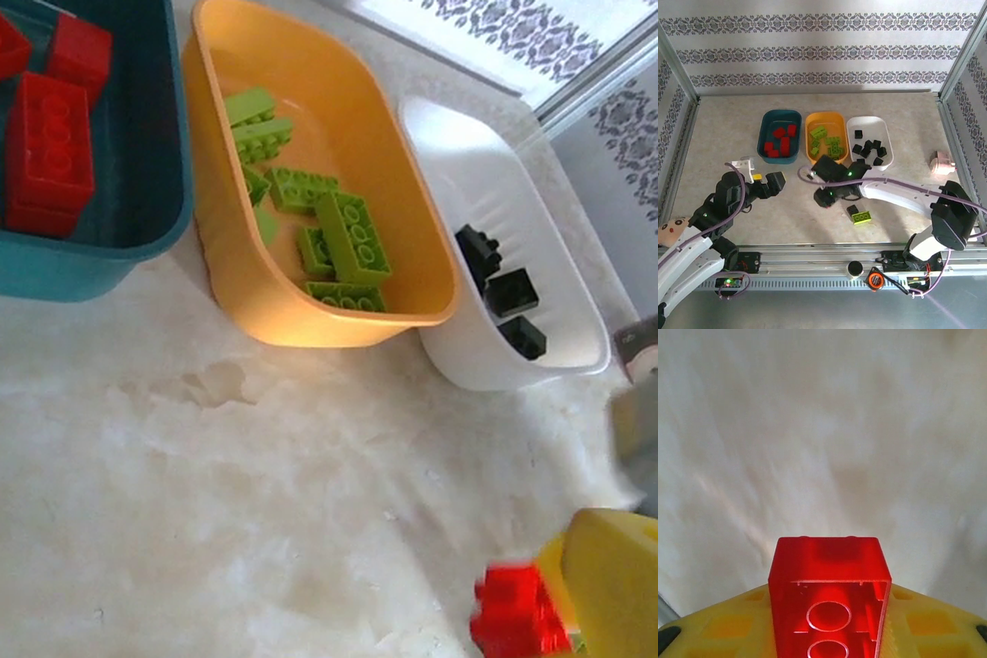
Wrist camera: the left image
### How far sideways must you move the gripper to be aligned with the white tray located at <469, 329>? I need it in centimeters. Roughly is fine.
right by 13 cm

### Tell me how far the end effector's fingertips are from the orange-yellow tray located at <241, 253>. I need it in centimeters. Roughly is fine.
23 cm

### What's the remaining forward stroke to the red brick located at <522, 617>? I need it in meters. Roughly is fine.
0.07 m

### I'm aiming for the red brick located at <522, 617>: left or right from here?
right

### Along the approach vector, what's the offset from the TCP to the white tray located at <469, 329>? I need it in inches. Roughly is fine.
11 in

